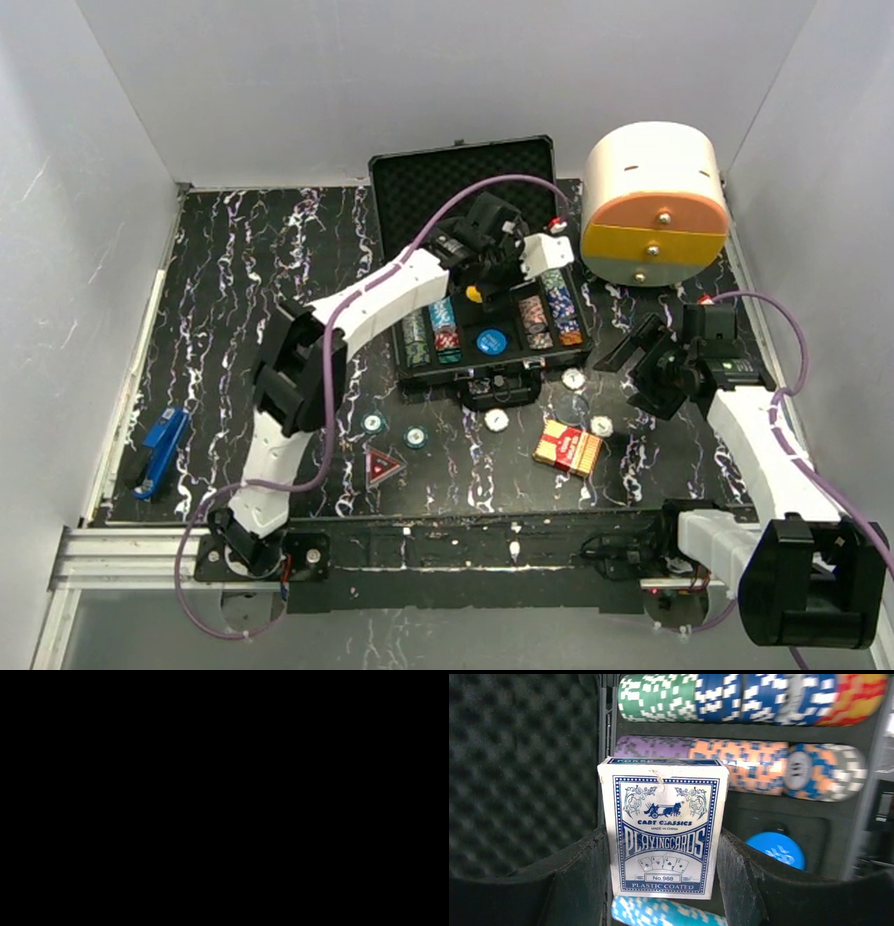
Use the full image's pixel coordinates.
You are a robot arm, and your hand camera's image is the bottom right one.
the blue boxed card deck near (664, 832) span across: 6 centimetres
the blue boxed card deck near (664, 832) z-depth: 13 centimetres
